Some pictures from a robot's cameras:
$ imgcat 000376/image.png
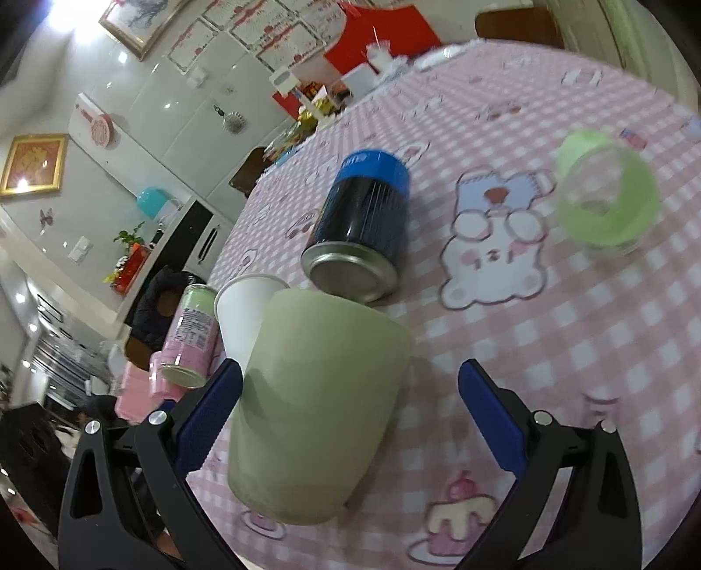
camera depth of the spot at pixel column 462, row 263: 0.165 meters
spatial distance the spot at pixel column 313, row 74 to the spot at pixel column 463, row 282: 1.235 meters
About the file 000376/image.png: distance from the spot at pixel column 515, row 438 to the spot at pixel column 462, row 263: 0.123 meters
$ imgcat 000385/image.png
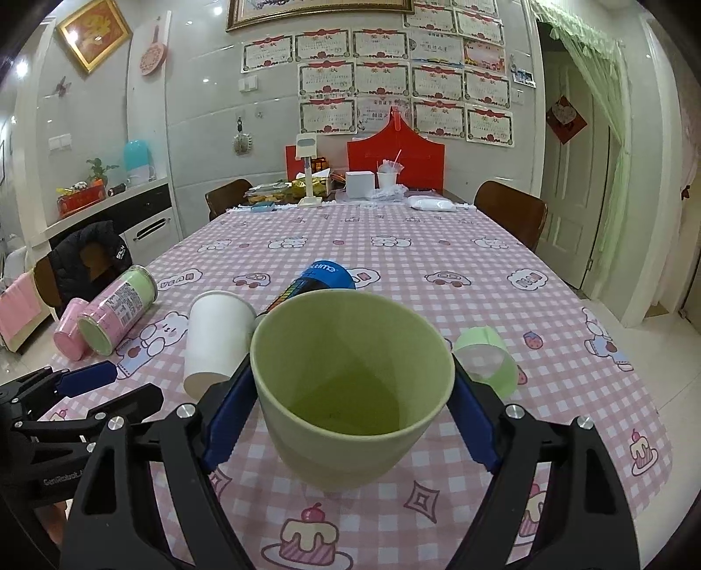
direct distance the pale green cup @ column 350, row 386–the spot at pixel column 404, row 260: 0.331 meters
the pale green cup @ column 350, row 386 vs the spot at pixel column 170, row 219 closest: the pale green cup @ column 350, row 386
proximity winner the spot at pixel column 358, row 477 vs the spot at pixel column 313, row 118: the spot at pixel column 358, row 477
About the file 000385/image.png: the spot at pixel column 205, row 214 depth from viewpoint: 1.389 meters
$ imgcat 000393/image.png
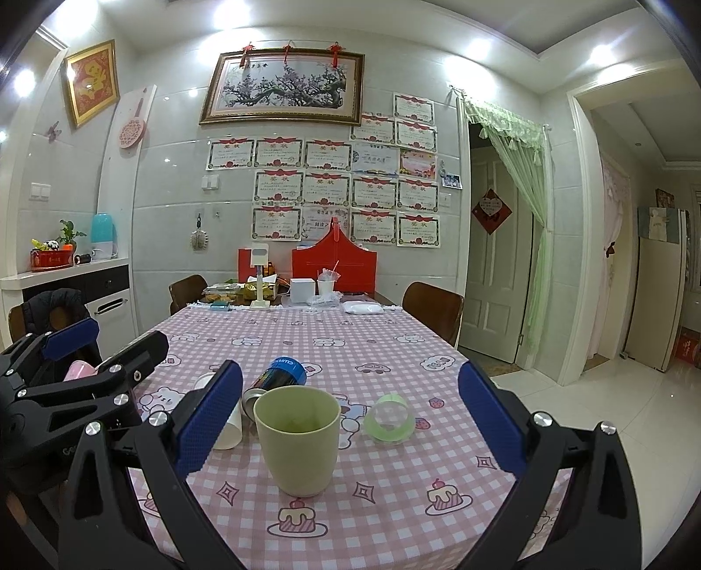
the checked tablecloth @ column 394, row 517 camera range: 0.189 meters
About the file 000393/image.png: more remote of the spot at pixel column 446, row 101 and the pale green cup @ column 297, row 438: the spot at pixel column 446, row 101
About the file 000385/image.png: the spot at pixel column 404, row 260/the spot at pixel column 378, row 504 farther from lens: the spot at pixel column 404, row 260
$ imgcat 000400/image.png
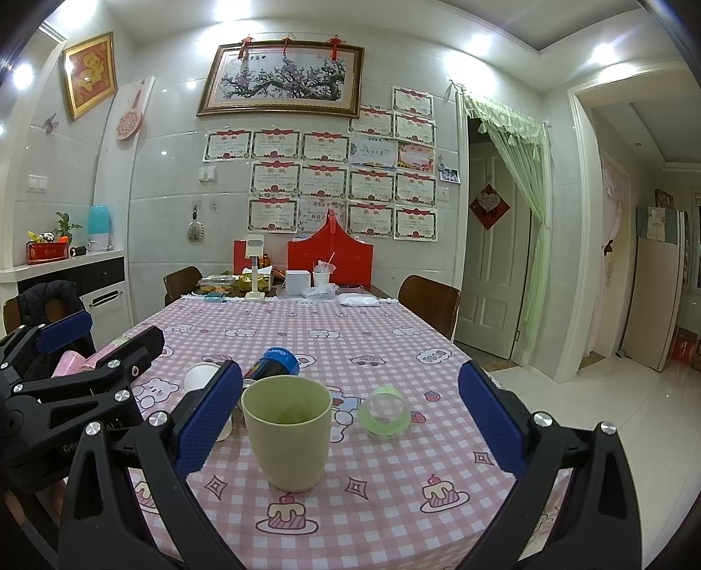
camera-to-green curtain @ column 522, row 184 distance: 1.587 meters
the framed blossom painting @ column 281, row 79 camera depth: 1.224 meters
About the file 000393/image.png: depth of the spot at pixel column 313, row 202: 1.431 meters
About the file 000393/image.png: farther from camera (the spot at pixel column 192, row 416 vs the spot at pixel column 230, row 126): the spot at pixel column 230, row 126
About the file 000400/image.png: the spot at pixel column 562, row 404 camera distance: 1.327 meters
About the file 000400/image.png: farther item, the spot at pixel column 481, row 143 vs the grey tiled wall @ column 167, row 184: the spot at pixel column 481, row 143
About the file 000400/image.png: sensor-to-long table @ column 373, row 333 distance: 0.681 meters
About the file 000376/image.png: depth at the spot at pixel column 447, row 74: 0.394 meters
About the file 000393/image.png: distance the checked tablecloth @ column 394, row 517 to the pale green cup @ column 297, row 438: 0.135 meters
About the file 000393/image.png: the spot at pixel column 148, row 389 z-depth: 0.352 meters
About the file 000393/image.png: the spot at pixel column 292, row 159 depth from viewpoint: 1.372 meters
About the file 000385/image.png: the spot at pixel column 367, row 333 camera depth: 0.136 meters
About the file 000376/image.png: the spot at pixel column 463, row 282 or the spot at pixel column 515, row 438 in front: the spot at pixel column 515, row 438
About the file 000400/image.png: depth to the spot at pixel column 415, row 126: 1.426 meters
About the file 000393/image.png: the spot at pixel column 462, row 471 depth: 0.246 meters
